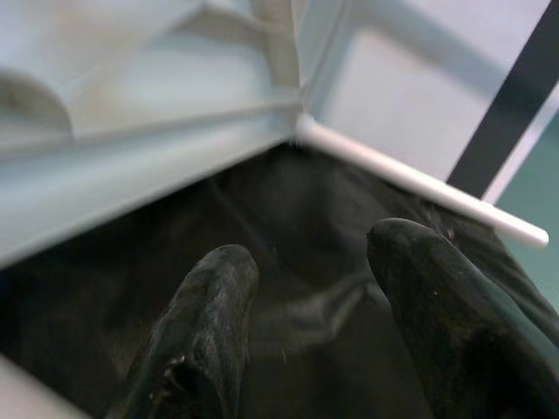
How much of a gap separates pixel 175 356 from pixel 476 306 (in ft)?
0.166

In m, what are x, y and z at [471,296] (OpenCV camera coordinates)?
(0.033, 0.016, 0.061)

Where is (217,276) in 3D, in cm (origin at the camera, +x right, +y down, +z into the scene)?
(-1.3, 1.5, 7.7)

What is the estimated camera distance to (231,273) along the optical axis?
8.1 centimetres

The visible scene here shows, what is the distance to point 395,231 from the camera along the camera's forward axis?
86 mm

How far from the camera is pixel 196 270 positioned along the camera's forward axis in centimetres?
8.2

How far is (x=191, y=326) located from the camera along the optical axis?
0.206 feet

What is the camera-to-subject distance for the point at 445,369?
0.208 ft

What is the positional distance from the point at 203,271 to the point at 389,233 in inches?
1.80

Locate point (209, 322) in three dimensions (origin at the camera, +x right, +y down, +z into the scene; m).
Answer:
(-0.013, 0.021, 0.064)

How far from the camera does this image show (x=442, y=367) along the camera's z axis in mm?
64

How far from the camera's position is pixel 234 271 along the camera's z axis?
0.083 metres

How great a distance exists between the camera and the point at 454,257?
0.233ft

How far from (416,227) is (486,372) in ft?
0.116

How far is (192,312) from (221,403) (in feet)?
0.056

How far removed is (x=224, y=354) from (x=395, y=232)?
0.048m

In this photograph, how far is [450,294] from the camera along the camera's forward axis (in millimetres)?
63
